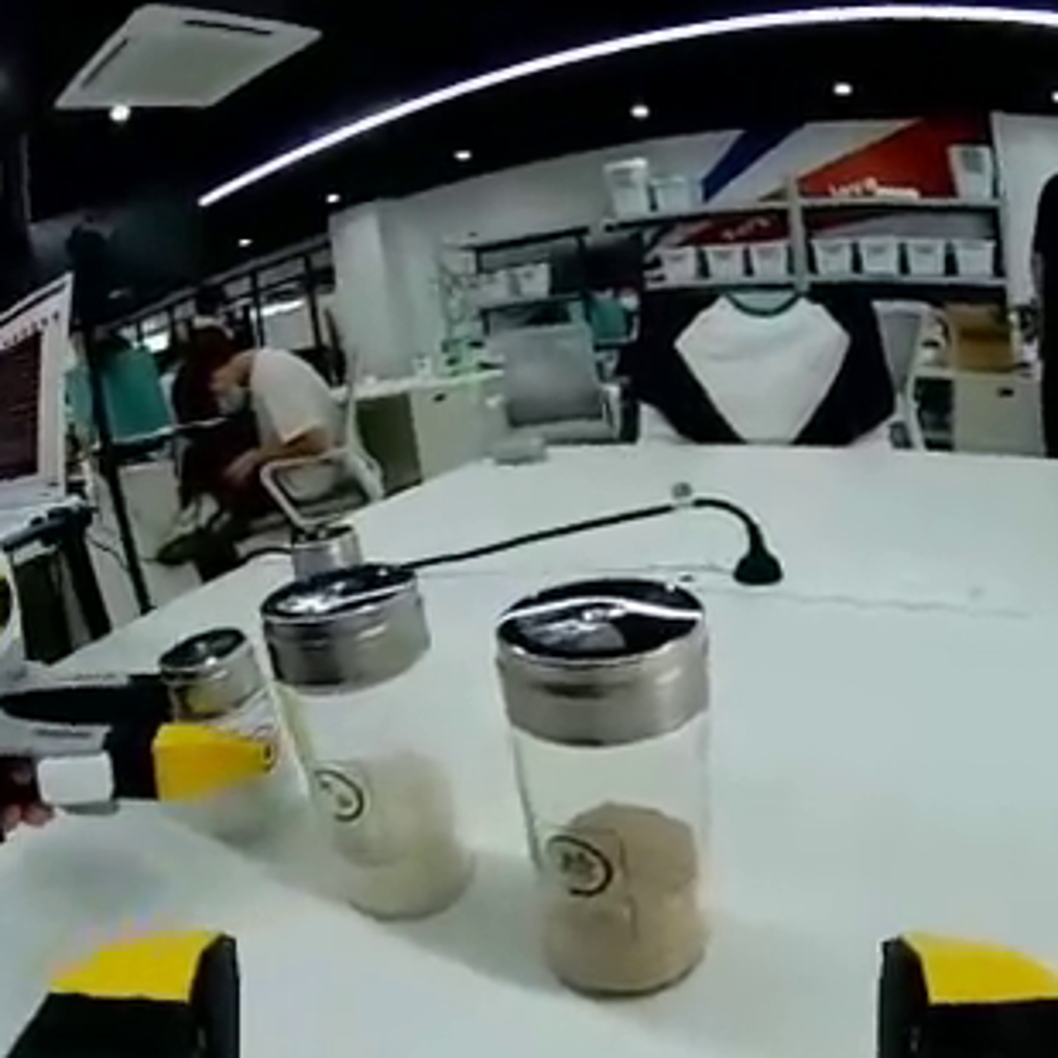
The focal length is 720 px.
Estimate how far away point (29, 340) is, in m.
0.594
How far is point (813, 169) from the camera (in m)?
4.145
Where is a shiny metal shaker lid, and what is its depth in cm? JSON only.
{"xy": [607, 655], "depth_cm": 16.2}
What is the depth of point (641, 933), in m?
0.193
